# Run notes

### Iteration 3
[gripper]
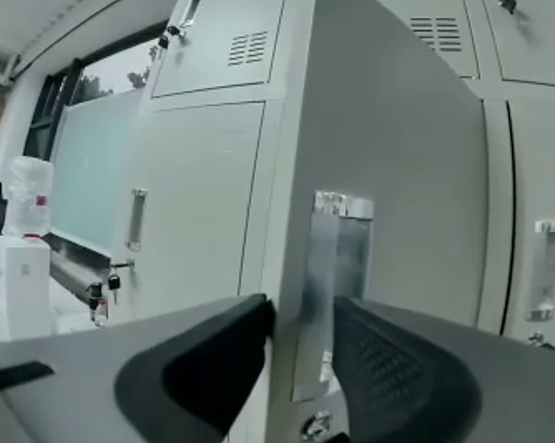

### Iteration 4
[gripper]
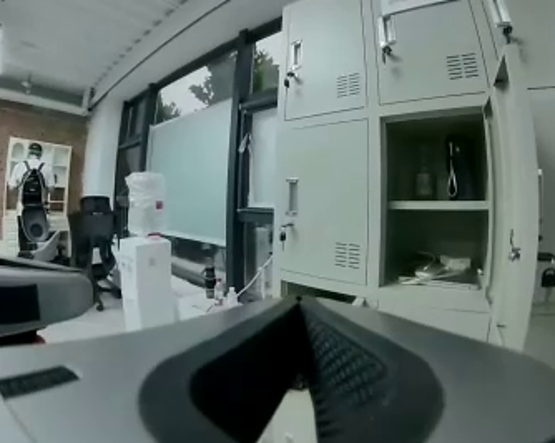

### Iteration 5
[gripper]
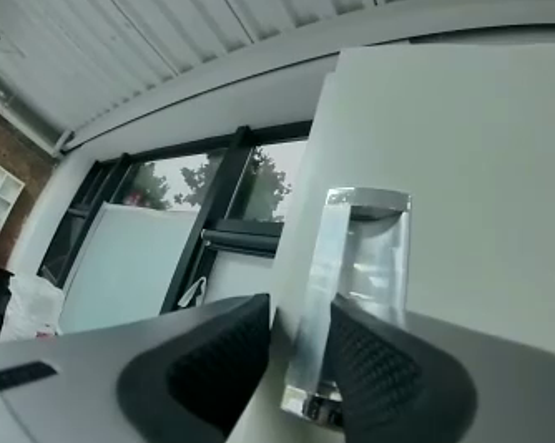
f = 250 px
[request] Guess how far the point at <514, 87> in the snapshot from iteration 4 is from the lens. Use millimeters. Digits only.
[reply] 207
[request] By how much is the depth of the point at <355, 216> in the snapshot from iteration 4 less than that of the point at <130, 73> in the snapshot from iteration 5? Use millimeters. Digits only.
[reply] 1145
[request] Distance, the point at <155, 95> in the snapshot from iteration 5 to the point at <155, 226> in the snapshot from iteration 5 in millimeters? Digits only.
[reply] 1066
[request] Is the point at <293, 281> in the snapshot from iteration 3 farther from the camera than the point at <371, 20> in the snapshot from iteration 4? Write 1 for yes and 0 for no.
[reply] 0
